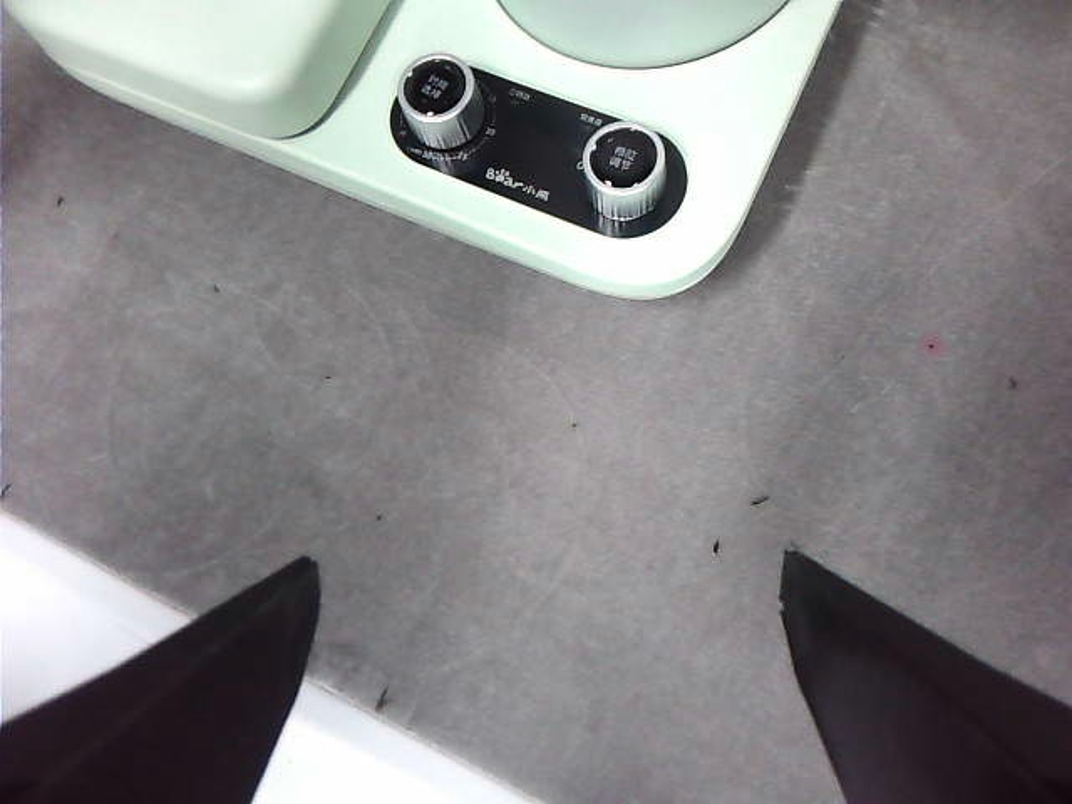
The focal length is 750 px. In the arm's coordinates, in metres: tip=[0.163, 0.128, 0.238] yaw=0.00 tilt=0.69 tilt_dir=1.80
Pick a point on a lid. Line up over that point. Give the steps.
Lid: at (255, 66)
Going straight down, the gripper lands at: (637, 613)
Gap right in the image: about -0.146 m
Gap up in the image: about 0.215 m
Image right, in the arm's axes = (cos(yaw), sin(yaw)) = (cos(0.00), sin(0.00)) = (1.000, 0.000)
Image up, in the arm's axes = (-sin(yaw), cos(yaw)) = (0.000, 1.000)
Move = gap right * image right + gap up * image up = -0.146 * (1.000, 0.000) + 0.215 * (0.000, 1.000) = (-0.146, 0.215) m
New position = tip + move = (0.163, 0.128) + (-0.146, 0.215) = (0.017, 0.343) m
Distance to move = sqrt((-0.146)^2 + 0.215^2) = 0.260 m
Already lined up (within 0.02 m)? 0.260 >= 0.02, so no
